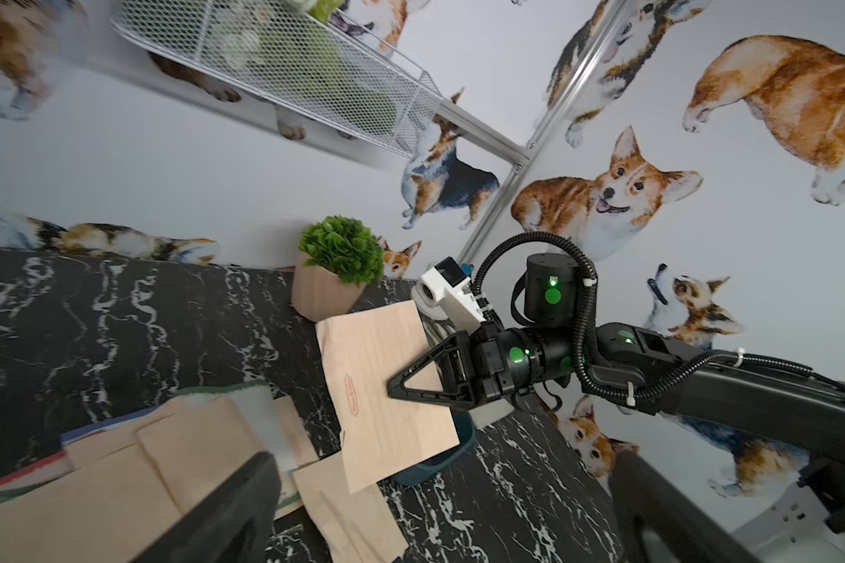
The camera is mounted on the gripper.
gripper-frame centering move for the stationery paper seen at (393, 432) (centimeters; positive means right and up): -4.8, -17.1
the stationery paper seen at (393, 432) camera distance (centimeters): 31.1
